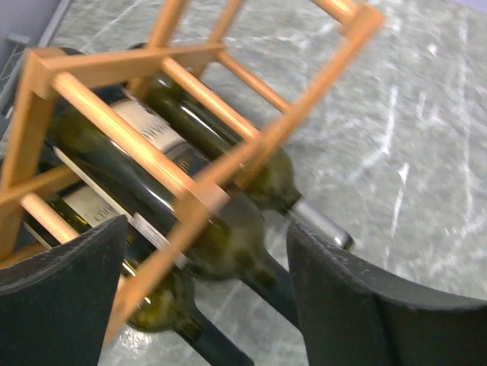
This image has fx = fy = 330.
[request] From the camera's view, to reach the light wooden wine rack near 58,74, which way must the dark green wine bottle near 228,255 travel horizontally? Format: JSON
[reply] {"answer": "left"}
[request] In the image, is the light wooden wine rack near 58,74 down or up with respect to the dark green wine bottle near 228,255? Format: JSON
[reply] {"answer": "up"}
